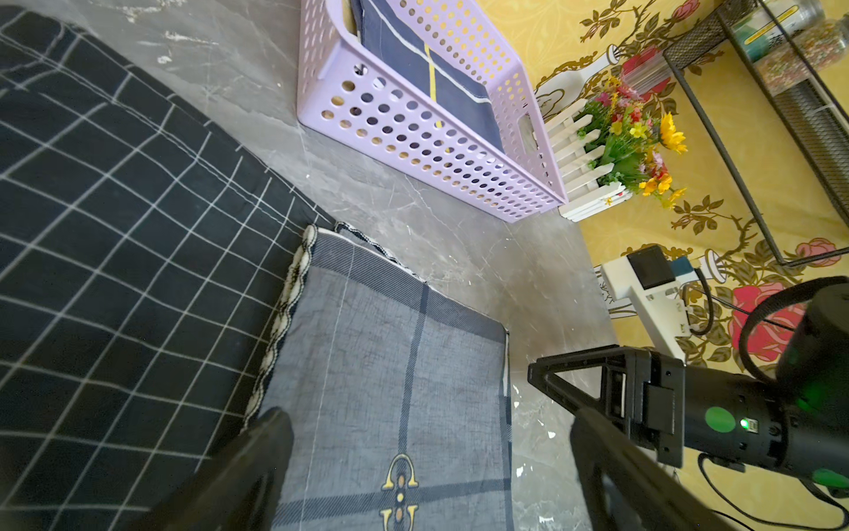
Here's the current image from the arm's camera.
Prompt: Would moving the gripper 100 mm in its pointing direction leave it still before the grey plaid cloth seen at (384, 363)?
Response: no

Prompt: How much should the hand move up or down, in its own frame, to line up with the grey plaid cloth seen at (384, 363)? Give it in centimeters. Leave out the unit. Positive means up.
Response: -6.3

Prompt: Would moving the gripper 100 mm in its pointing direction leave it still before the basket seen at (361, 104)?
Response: yes

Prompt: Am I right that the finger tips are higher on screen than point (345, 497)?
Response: yes

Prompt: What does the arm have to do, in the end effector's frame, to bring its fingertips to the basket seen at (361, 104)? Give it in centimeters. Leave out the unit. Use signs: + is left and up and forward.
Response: [+4.7, +8.4, +17.6]

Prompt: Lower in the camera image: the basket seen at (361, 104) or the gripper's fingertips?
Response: the gripper's fingertips

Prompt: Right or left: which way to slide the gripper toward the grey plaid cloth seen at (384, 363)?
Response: left

